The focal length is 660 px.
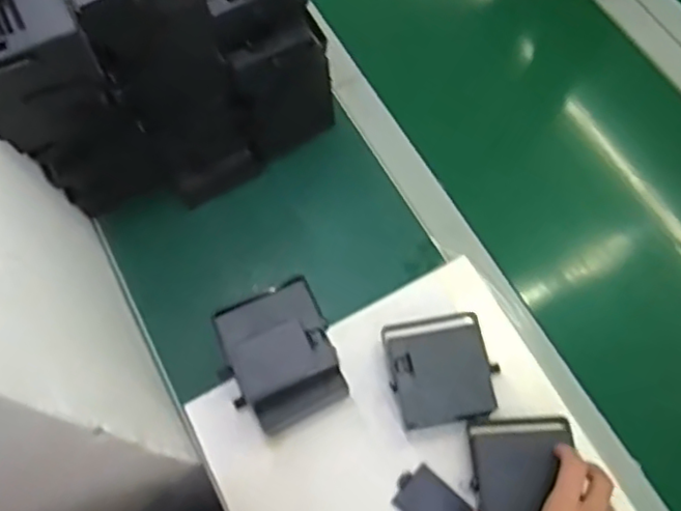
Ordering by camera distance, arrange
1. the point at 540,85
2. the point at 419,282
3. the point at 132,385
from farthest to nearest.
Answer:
the point at 540,85 → the point at 419,282 → the point at 132,385

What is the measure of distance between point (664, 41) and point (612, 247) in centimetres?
187.8

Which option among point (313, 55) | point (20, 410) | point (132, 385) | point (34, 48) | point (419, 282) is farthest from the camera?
point (419, 282)

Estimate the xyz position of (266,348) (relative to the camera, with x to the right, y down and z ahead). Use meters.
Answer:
(-0.062, 0.079, 0.568)

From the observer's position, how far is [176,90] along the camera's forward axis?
593mm

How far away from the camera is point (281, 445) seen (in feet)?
2.048

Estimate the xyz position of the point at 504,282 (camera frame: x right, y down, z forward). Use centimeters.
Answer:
(16.8, 2.7, 68.2)

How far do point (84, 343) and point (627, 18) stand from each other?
715mm

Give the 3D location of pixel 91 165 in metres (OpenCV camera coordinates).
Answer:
(-0.233, -0.085, 0.626)

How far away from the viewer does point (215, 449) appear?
62.6cm

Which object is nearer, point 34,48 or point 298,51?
point 34,48

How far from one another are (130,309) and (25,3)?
0.301 metres

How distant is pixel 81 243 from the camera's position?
61.1 cm

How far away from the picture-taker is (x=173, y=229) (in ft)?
2.340

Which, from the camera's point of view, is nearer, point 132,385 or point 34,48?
point 34,48

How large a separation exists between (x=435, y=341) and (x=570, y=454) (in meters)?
0.151

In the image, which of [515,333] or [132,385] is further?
[515,333]

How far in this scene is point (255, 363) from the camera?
565 millimetres

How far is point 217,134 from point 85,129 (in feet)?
0.416

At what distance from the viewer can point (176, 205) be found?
712 millimetres

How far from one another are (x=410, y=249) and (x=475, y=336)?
0.405 feet

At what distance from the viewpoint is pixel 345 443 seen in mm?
619

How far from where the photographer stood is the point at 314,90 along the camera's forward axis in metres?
0.659
